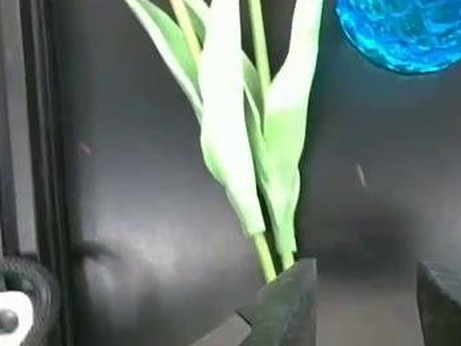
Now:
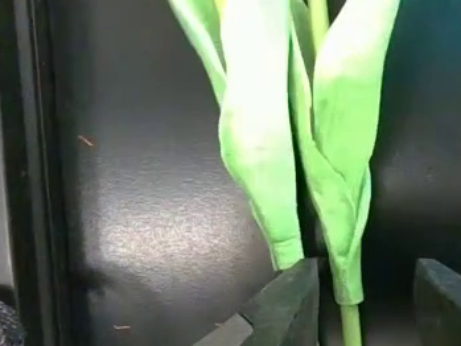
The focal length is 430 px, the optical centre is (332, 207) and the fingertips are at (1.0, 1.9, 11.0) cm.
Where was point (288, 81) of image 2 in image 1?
[245, 114]
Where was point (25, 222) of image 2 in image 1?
[42, 209]
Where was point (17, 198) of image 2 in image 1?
[37, 191]
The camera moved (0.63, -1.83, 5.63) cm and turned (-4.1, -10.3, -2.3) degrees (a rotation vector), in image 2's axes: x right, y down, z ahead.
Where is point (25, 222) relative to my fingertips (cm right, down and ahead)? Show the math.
Same point in image 1: (42, 209)
Lens distortion: small
Corrected for the turn = (42, 209) rotated by (4.1, 10.3, 2.3) degrees = (143, 170)
Disparity in x = 143 − 25 = 118 px
Pixels from centre = 143 − 332 = -189 px
Depth = (focal length × move right − pixels from centre × move ahead) / disparity = (430 × 0.63 − (-189) × 5.63) / 118 = (270.9 − (-1064.07)) / 118 = 1334.97 / 118 = 11.3 cm
Right of the camera = (x − centre x) × depth / focal length = (25 − 332) × 11.3 / 430 = -8.1 cm
Down from the camera = (y − centre y) × depth / focal length = (222 − 207) × 11.3 / 430 = 0.4 cm
Offset = (right, down, depth) − fingertips = (-8.1, 0.4, 11.3) − (1.0, 1.9, 11.0) = (-9.1, -1.5, 0.3) cm
Is that point where the fingertips would close? no
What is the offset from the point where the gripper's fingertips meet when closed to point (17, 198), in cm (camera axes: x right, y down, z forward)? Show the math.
Same point in image 1: (37, 191)
Lens distortion: small
Corrected for the turn = (37, 191) rotated by (4.1, 10.3, 2.3) degrees = (139, 154)
Disparity in x = 139 − 17 = 122 px
Pixels from centre = 139 − 332 = -193 px
Depth = (focal length × move right − pixels from centre × move ahead) / disparity = (430 × 0.63 − (-193) × 5.63) / 122 = (270.9 − (-1086.59)) / 122 = 1357.49 / 122 = 11.1 cm
Right of the camera ≈ -8.3 cm
Down from the camera ≈ -0.2 cm
Offset = (right, down, depth) − fingertips = (-8.3, -0.2, 11.1) − (1.0, 1.9, 11.0) = (-9.3, -2.1, 0.1) cm
Is that point where the fingertips would close? no
